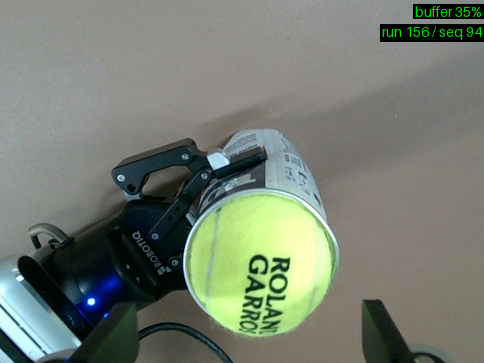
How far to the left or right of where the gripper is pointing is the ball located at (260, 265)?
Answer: Close to 0.004m right.
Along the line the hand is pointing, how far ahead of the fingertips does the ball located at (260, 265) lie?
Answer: Approximately 0.016m.
